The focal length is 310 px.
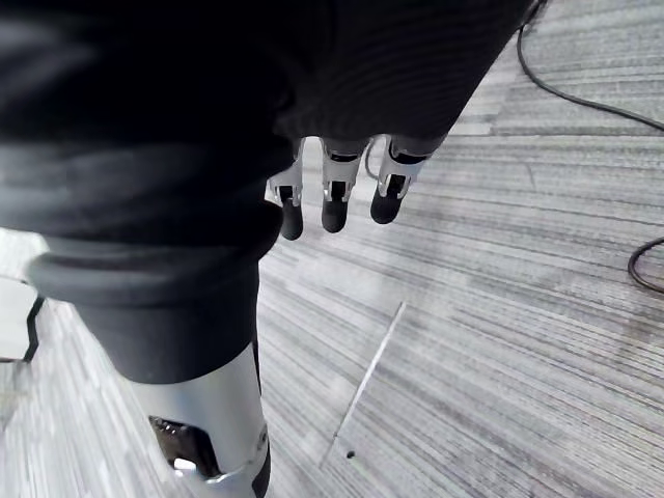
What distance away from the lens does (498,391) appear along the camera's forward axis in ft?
1.317

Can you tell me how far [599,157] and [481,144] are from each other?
15.8 cm

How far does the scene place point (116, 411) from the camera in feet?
3.198

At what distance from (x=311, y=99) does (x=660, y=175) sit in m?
0.512

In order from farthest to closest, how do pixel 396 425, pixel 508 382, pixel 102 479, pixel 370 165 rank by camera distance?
pixel 102 479
pixel 370 165
pixel 396 425
pixel 508 382

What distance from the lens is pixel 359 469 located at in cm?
47.2

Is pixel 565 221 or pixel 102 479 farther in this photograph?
pixel 102 479

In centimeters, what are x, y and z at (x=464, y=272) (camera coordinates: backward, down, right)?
(-47.4, 1.5, 21.4)

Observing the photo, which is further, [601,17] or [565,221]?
[601,17]

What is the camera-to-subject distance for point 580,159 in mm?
429

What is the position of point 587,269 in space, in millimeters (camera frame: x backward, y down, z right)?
(-388, 8, 328)

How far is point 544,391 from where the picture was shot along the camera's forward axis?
375 millimetres

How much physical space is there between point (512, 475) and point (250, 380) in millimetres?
438

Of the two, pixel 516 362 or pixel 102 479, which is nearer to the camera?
pixel 516 362

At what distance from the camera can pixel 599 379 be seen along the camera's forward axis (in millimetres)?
349

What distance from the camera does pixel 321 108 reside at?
0.077 meters

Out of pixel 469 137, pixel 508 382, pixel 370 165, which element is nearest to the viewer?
pixel 508 382

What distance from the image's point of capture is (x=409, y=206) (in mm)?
570

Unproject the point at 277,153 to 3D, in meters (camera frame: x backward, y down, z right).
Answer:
(-0.061, -0.021, -0.008)

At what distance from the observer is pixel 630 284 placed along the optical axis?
0.359m

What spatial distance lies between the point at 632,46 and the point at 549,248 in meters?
0.316

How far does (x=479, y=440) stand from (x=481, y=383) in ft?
0.223

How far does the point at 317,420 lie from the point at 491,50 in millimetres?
567
